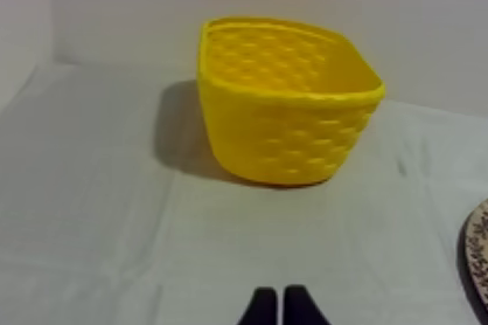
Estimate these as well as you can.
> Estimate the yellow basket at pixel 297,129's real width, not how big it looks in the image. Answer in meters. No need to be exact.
approx. 0.17 meters
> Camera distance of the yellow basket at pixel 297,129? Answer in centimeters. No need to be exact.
approx. 41 centimeters
